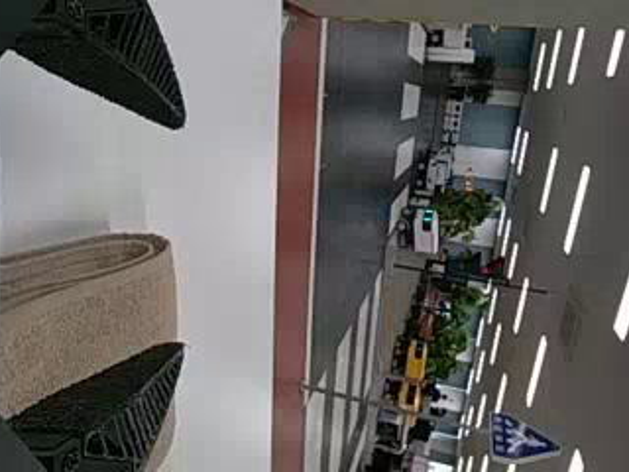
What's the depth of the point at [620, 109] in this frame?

about 15.1 ft

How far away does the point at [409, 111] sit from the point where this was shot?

about 23.6 ft

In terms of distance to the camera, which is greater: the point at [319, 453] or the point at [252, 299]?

the point at [319, 453]

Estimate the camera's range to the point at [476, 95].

about 42.8 ft

